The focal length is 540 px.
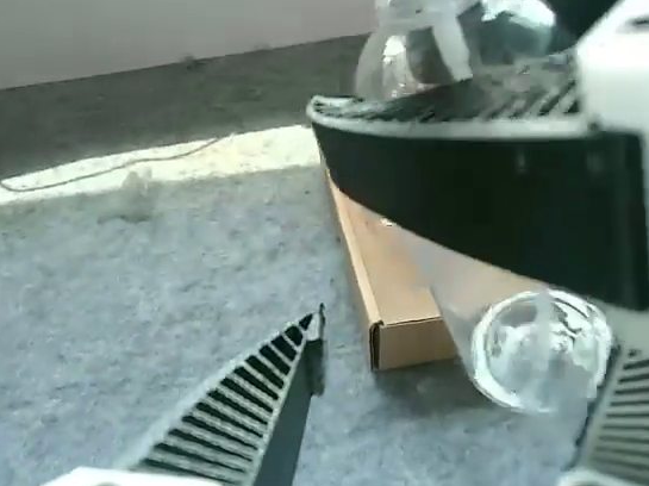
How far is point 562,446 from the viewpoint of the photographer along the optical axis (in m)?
0.226

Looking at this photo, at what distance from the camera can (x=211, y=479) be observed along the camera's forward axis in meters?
0.083

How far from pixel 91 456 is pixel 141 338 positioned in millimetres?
60

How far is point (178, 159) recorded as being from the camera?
0.371 meters

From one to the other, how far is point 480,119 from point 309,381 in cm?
7.6

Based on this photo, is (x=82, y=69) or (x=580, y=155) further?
(x=82, y=69)

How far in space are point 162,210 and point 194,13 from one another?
7.23 inches

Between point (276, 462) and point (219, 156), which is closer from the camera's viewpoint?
point (276, 462)

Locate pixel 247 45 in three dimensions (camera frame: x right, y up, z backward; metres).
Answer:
(-0.065, 0.165, -0.453)

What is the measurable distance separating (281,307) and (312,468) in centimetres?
8.4

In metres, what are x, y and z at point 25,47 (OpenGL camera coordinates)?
(-0.233, 0.153, -0.426)

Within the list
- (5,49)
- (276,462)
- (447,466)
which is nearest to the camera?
(276,462)

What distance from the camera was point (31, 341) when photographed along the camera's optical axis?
0.928 feet

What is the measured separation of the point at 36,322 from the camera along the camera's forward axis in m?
0.290

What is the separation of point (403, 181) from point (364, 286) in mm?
162

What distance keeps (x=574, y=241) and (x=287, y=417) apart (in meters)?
0.066

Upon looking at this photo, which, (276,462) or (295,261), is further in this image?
(295,261)

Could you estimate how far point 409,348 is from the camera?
238mm

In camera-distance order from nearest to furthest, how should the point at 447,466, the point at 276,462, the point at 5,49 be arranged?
the point at 276,462 < the point at 447,466 < the point at 5,49

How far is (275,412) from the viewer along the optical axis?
9.9cm

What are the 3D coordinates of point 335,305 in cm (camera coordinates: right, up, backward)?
(0.6, -3.3, -28.2)

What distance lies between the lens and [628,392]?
0.085 m

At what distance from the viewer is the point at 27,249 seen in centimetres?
32.6
